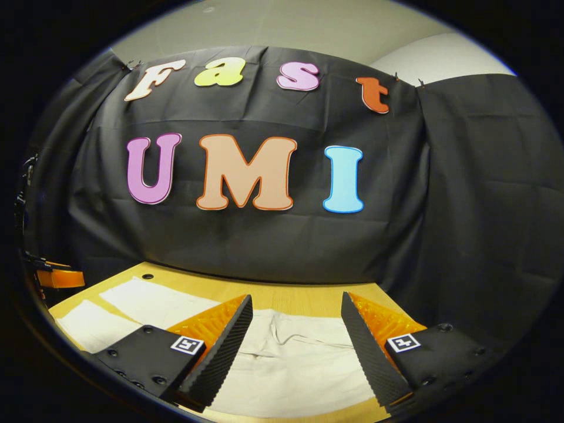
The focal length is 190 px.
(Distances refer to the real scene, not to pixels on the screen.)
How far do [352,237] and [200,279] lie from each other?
25.72 inches

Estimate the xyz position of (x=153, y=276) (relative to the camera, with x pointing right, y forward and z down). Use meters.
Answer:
(-0.547, 0.614, 0.300)

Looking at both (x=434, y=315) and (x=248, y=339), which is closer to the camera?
(x=248, y=339)

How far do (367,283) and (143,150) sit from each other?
1163 mm

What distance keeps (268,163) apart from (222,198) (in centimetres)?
21.5

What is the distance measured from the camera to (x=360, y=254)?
28.22 inches

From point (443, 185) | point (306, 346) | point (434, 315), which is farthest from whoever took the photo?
point (443, 185)

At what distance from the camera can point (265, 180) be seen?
2.191 feet

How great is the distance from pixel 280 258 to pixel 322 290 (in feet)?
0.737

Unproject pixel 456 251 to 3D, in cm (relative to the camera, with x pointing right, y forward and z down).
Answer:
(76.6, 54.6, 19.5)

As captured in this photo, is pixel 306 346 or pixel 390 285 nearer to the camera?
pixel 306 346

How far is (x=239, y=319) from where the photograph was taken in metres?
0.111

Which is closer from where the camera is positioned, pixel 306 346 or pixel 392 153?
pixel 306 346

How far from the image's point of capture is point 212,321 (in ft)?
0.320

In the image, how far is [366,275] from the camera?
0.733 meters

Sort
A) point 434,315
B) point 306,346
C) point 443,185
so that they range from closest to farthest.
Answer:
point 306,346
point 434,315
point 443,185

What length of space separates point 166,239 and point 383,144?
107.9 cm

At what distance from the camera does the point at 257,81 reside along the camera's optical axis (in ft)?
2.127

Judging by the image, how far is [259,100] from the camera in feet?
2.142

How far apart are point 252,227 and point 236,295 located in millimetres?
290

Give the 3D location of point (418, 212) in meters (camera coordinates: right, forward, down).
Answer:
(0.667, 0.756, 0.004)

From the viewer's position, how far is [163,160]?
596 mm

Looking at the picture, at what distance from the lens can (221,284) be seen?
2.202ft
